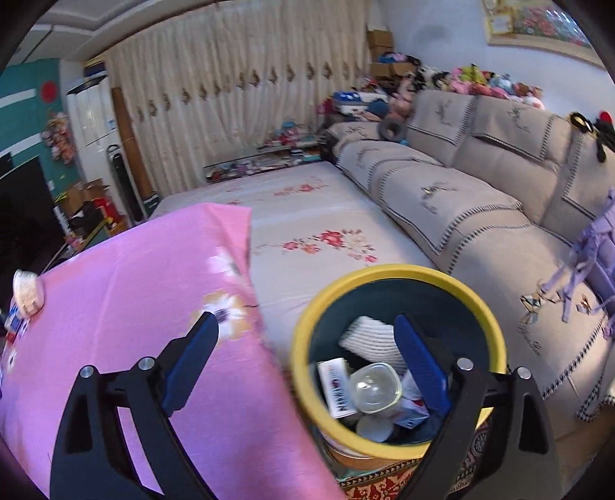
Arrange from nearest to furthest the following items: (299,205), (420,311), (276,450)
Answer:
(276,450), (420,311), (299,205)

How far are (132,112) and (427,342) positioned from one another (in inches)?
122.65

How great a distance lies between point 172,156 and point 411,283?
282.7cm

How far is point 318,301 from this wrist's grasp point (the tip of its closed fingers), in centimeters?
13.4

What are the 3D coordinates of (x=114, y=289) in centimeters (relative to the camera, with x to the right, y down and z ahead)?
(-26.1, 5.1, 24.2)

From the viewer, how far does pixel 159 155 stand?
7.198ft

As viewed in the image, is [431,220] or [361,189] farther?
[361,189]

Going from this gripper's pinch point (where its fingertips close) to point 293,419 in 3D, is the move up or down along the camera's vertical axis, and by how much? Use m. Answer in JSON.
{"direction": "down", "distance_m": 0.086}

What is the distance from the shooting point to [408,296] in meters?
0.290

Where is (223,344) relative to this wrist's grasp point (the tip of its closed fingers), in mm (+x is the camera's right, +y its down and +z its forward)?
(-70, 41, 49)

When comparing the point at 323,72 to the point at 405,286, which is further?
the point at 323,72

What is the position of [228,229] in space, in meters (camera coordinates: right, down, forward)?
(-0.122, -0.036, 0.360)

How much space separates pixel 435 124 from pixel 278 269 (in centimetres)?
151.6

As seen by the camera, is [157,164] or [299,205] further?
[157,164]

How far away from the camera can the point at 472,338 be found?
209 mm

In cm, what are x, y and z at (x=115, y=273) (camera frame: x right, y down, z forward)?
(-28.5, 3.3, 26.8)

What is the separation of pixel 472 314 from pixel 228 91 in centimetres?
279.3

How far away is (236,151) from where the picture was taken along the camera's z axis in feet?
8.181

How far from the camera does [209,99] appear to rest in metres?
2.069

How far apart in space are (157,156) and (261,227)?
1947mm

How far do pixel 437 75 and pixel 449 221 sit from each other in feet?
5.054

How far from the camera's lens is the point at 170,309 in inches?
8.35

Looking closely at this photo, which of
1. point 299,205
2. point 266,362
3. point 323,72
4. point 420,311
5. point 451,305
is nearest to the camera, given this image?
point 266,362

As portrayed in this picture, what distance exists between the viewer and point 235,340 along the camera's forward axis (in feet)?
0.594

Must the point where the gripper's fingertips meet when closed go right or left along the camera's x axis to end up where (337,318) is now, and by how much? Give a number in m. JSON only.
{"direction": "right", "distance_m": 0.040}

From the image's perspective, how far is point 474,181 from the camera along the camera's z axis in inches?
37.73

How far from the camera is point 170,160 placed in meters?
2.277
